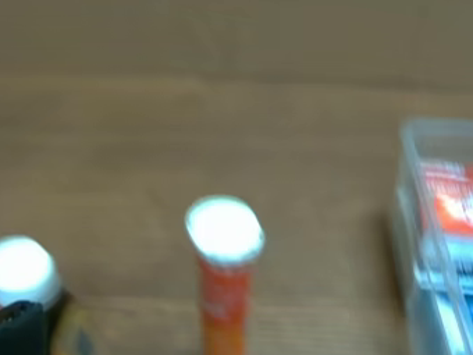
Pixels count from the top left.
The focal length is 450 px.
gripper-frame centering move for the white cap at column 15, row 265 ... 122 mm to the left, 70 mm down
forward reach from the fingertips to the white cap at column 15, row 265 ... 109 mm
